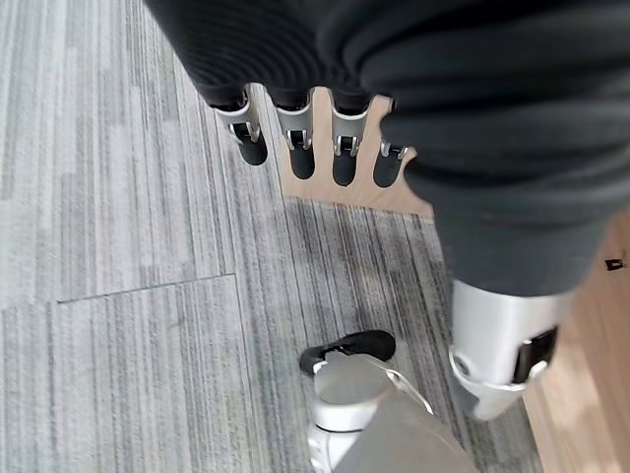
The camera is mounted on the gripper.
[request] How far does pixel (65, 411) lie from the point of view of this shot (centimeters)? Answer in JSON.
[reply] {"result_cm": 52.7}
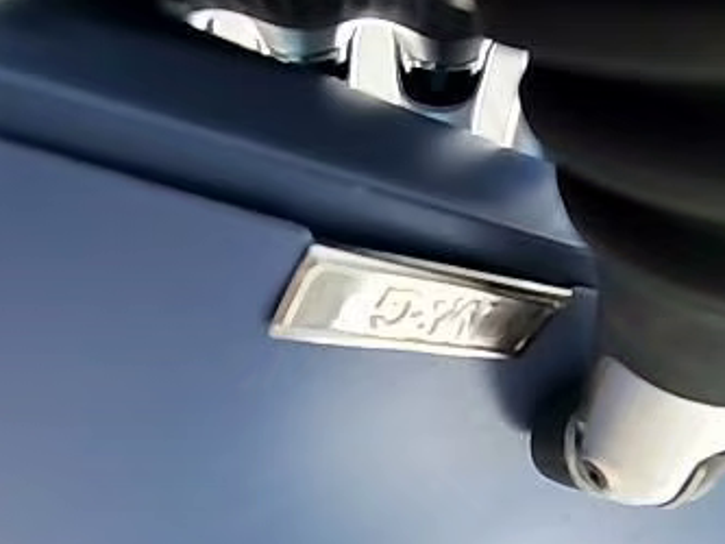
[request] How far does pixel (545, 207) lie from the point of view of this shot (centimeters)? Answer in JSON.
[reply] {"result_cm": 10.1}
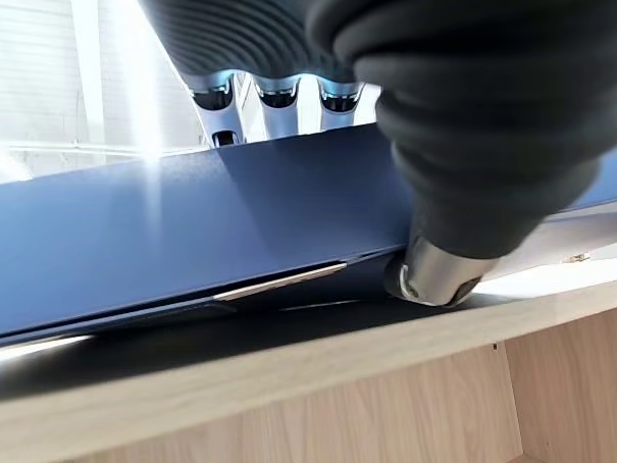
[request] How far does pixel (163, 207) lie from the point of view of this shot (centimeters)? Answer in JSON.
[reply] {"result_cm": 9.6}
